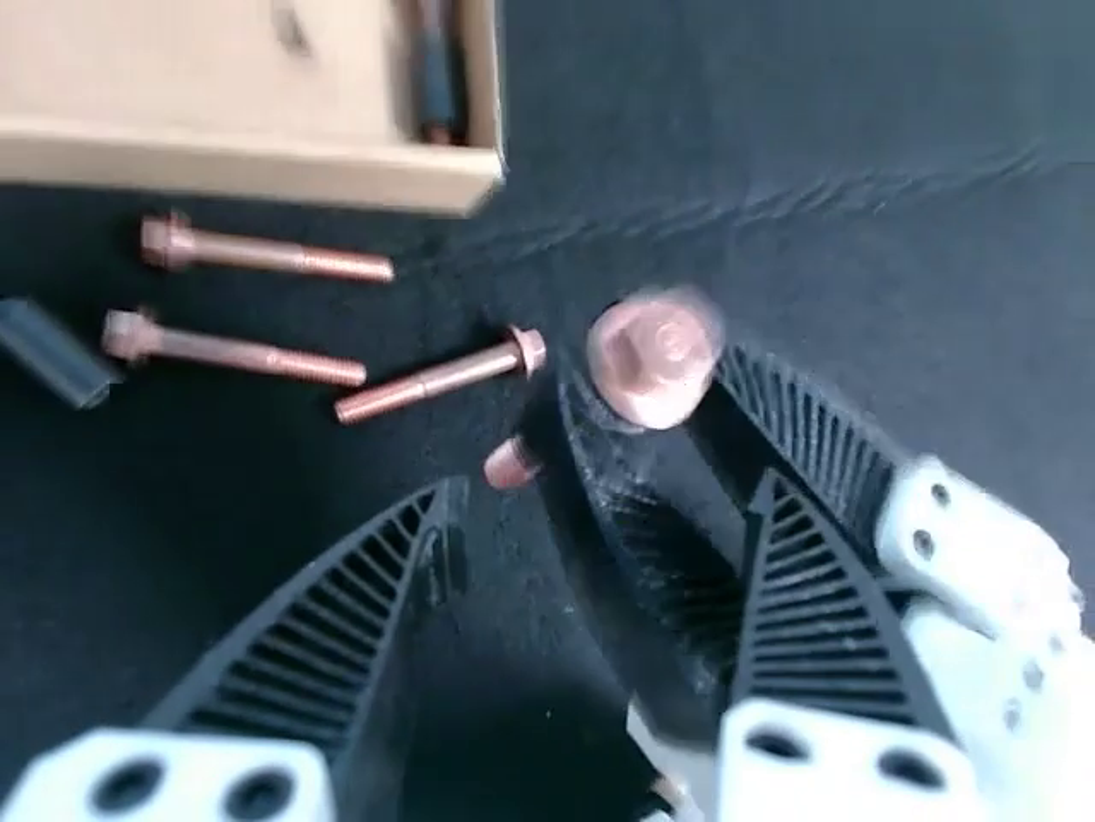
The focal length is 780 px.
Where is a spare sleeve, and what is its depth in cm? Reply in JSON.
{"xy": [50, 350], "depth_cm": 22.6}
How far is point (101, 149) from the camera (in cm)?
21.7
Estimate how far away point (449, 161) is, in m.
0.24
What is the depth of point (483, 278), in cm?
27.7
